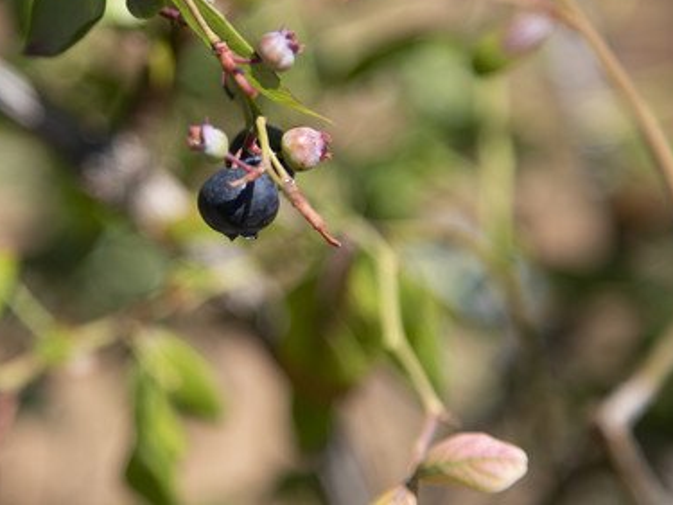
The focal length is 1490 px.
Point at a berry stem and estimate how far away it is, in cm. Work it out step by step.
Position in the image: (289, 184)
Edges: (257, 117), (332, 245)
Apparent size = sqrt((332 - 257)^2 + (245 - 117)^2) = 148 px
Real size ≈ 2.3 cm
Distance from the camera = focal length * real size / apparent size = 1490 * 2.3 / 148 = 23.2 cm
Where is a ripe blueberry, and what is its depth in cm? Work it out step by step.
Position in the image: (237, 203)
Edges: (196, 200), (279, 205)
Apparent size = sqrt((279 - 196)^2 + (205 - 200)^2) = 83 px
Real size ≈ 1.3 cm
Distance from the camera = focal length * real size / apparent size = 1490 * 1.3 / 83 = 23.3 cm
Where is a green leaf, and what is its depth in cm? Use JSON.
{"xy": [232, 42], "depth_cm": 23.1}
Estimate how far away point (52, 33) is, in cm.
25.1
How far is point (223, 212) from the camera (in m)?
0.239
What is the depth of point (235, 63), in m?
0.231
